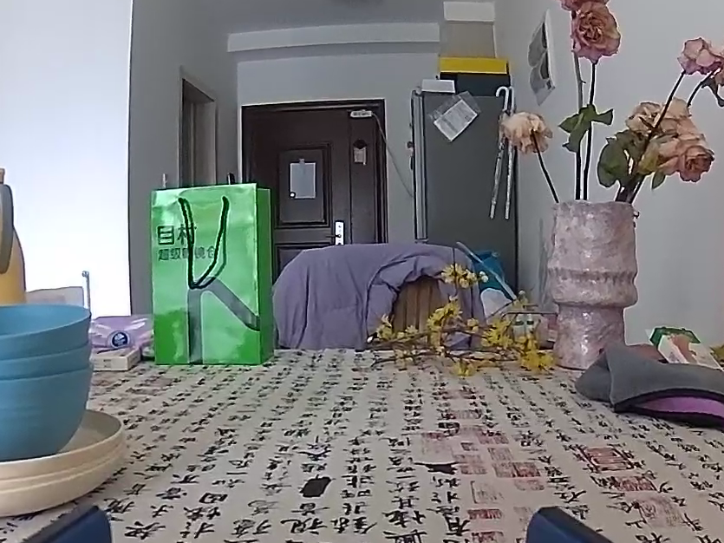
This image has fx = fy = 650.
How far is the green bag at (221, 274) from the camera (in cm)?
98.6
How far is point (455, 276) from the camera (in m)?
0.840
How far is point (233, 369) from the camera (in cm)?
89.6
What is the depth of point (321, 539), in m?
0.365
